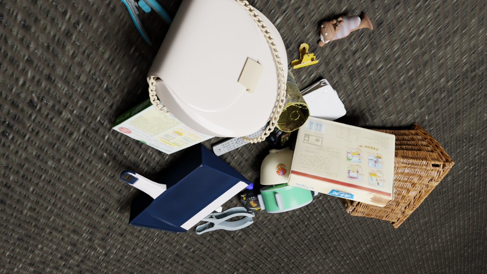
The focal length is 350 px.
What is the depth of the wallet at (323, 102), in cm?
76.9
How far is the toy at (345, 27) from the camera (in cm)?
65.1
